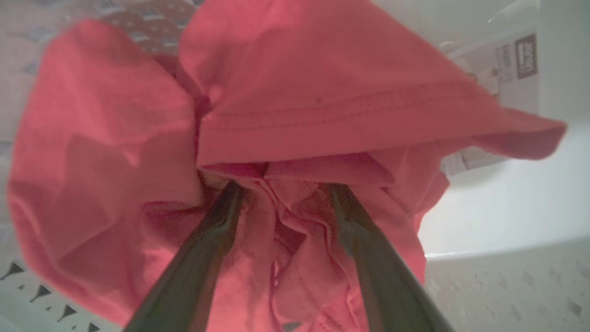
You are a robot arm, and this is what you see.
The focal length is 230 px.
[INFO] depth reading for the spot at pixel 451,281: 0.15 m
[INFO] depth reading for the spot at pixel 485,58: 0.09 m
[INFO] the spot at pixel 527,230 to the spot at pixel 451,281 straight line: 0.06 m
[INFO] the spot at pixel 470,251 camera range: 0.14 m
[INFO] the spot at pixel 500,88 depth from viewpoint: 0.09 m
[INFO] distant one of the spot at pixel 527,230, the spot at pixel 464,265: the spot at pixel 464,265
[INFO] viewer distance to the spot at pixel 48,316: 0.10 m
